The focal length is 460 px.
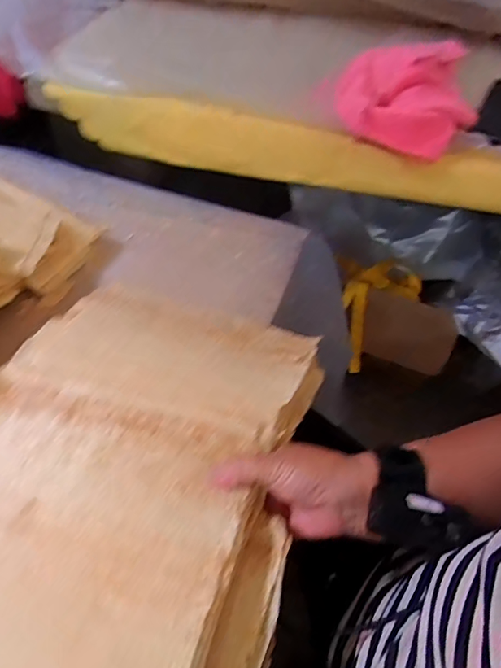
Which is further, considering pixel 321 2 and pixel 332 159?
pixel 321 2

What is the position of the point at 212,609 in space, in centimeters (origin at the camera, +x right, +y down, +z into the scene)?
(-2.8, 20.2, 33.8)

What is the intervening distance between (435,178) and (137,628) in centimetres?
58.6

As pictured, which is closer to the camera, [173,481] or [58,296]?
[173,481]

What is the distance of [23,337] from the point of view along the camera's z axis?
0.537 metres

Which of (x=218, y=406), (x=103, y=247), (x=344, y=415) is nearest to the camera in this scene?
(x=218, y=406)

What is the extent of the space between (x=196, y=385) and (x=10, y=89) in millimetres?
519

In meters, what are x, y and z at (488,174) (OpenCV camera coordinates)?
(0.288, -0.193, 0.569)

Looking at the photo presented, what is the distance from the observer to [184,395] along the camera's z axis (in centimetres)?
44.6

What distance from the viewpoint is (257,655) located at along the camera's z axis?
34.5 cm

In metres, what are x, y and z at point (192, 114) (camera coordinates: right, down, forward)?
(-0.078, -0.295, 0.625)

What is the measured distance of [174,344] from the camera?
50.4 cm

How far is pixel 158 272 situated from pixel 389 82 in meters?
0.374

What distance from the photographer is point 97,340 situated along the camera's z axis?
1.645ft

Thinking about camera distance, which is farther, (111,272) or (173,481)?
(111,272)

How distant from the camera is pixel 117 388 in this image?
44.7cm

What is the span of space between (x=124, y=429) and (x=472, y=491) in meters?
0.298

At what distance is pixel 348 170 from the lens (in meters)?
0.583

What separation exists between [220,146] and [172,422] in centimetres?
39.9

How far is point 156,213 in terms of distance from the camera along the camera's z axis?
2.254 ft

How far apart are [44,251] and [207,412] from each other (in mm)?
308

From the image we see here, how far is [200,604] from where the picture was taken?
1.105 feet

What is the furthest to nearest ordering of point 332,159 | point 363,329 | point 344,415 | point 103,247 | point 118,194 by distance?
point 344,415, point 363,329, point 118,194, point 103,247, point 332,159
